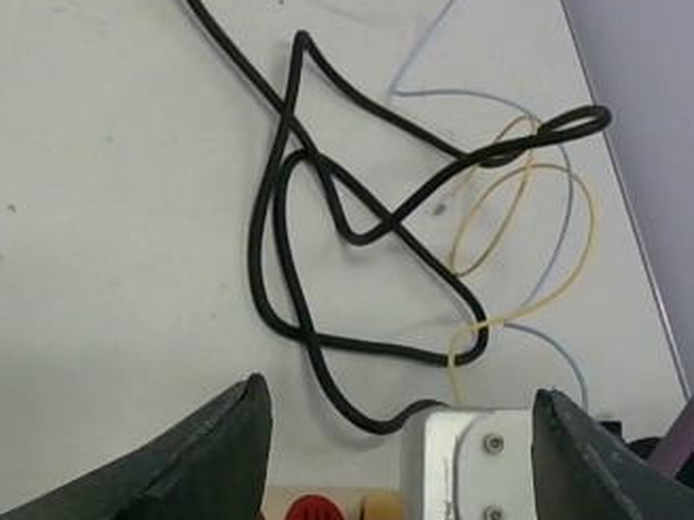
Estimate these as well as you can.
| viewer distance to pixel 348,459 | 43.5 cm |
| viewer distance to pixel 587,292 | 68.3 cm |
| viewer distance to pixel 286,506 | 36.3 cm |
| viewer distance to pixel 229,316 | 41.7 cm |
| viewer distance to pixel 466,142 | 62.9 cm |
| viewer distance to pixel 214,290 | 41.6 cm |
